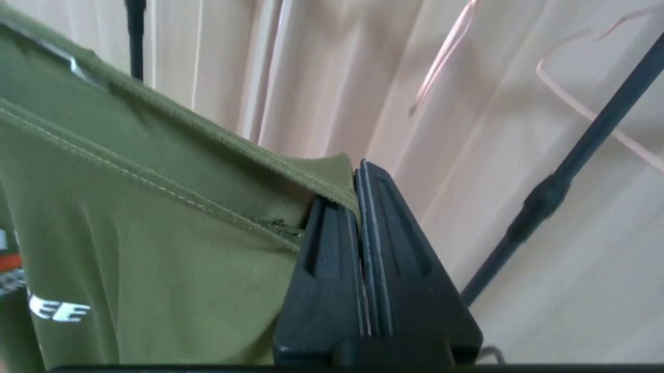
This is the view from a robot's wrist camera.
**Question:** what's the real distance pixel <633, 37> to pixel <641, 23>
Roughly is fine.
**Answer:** 0.02 m

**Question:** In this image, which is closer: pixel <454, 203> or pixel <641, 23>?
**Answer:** pixel <641, 23>

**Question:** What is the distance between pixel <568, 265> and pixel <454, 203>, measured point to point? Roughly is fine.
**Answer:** 0.26 m

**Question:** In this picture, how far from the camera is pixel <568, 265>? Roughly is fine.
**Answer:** 0.70 m

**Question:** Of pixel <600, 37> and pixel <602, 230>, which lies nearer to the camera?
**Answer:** pixel <600, 37>

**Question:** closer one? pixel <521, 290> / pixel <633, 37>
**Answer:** pixel <633, 37>

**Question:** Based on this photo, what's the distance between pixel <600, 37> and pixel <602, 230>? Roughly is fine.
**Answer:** 0.35 m

